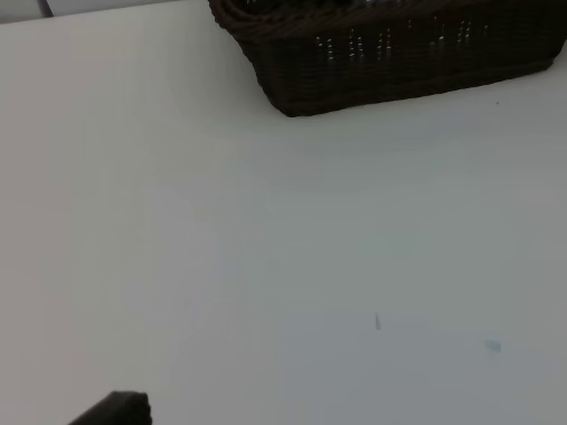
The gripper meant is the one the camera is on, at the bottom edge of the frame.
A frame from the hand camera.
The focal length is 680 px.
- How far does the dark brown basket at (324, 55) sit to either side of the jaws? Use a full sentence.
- The left/right gap between the gripper fingers and the dark brown basket at (324, 55) measures 2.9 cm left.
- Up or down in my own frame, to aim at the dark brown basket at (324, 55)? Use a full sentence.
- Judging by the wrist camera, the tool tip reaches alignment with the dark brown basket at (324, 55) by moving up.
